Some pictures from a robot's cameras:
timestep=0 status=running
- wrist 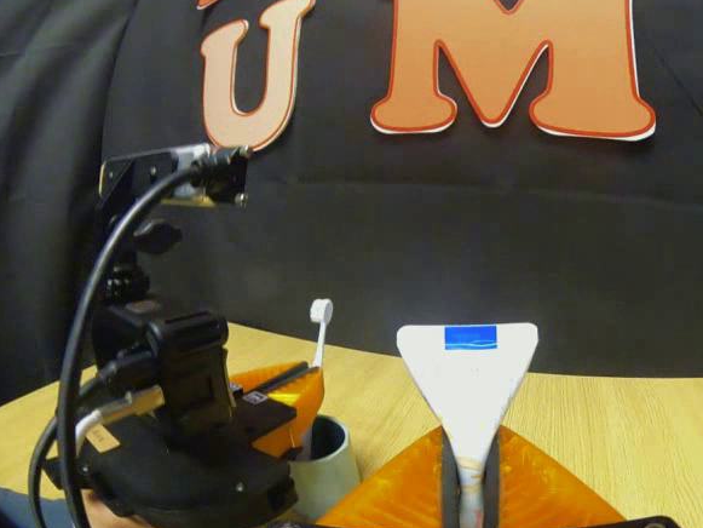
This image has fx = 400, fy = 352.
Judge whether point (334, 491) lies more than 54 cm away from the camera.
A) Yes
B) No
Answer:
B)
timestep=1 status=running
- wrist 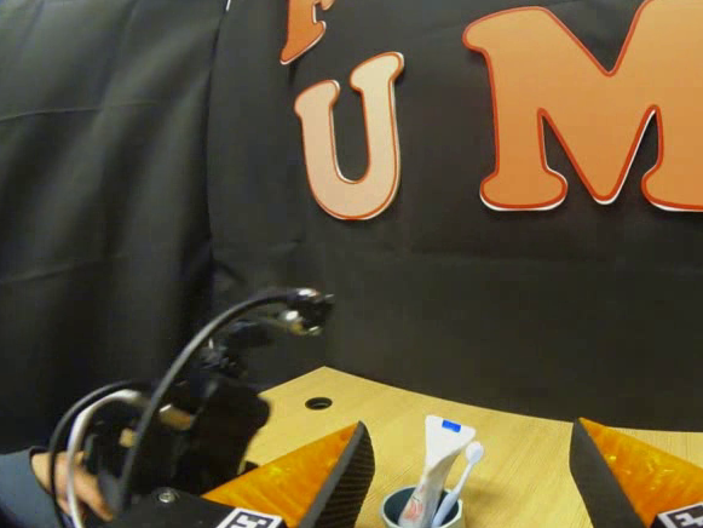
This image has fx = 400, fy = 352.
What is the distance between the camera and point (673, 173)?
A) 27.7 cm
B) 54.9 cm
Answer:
A)
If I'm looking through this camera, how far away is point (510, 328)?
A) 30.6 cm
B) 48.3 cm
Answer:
B)
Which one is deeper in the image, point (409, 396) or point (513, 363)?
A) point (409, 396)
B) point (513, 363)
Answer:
A)
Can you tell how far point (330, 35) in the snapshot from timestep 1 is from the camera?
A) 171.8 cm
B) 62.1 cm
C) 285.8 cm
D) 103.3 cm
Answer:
B)
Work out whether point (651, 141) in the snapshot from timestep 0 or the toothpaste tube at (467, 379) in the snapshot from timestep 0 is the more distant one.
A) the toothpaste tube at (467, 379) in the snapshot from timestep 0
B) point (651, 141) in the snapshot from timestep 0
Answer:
B)
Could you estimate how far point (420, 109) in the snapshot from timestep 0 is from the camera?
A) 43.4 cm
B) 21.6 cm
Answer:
A)
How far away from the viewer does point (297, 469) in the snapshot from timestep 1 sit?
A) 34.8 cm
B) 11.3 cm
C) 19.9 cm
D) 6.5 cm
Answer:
B)
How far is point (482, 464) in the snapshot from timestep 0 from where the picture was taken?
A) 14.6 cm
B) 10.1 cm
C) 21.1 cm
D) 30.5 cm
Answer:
B)
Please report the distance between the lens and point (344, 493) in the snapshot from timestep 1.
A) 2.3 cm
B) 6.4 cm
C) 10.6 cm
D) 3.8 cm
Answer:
C)
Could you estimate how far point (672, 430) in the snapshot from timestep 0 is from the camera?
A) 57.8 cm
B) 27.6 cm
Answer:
B)
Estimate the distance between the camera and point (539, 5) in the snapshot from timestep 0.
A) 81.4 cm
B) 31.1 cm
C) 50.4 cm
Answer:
B)
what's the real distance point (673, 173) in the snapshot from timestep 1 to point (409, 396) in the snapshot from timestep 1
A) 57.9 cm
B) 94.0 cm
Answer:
A)
